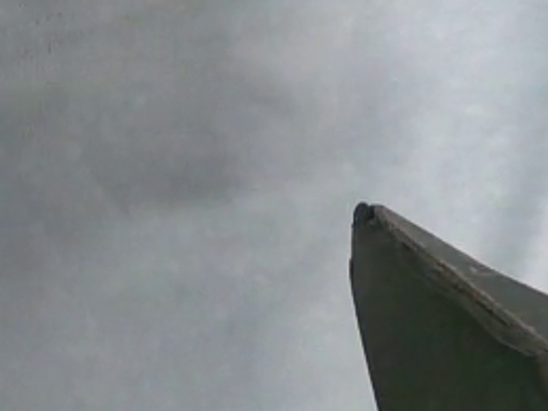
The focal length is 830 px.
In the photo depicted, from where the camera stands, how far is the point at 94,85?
0.21 metres

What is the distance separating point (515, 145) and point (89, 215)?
0.505 ft

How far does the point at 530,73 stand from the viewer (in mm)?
291

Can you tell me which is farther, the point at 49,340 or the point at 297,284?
the point at 297,284

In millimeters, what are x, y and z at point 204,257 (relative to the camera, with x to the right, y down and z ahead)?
(-20, 14, 235)

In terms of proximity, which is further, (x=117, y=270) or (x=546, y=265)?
(x=546, y=265)

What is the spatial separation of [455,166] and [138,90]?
0.384 ft

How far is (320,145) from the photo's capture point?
0.25 m

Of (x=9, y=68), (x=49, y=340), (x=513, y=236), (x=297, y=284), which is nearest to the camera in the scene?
(x=9, y=68)

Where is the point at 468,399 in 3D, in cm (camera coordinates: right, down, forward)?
(2.2, 2.2, 10.3)

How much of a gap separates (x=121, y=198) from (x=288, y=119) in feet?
0.18

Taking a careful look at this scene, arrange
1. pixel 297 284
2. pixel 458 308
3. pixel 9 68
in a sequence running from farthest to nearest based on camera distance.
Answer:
pixel 297 284, pixel 9 68, pixel 458 308

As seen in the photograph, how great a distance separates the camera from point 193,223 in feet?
0.76

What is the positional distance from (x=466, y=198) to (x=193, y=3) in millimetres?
121

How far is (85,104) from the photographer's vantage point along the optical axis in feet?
0.67

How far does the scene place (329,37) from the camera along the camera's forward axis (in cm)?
24.3

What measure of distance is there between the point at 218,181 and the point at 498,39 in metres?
0.11

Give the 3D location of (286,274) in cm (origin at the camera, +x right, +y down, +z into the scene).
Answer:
(0.3, 2.0, 25.3)

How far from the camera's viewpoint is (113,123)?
0.21 metres

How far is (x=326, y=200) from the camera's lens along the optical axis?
255mm

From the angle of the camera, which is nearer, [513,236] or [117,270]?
[117,270]

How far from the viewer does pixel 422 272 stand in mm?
118

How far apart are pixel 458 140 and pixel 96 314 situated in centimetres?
13.2
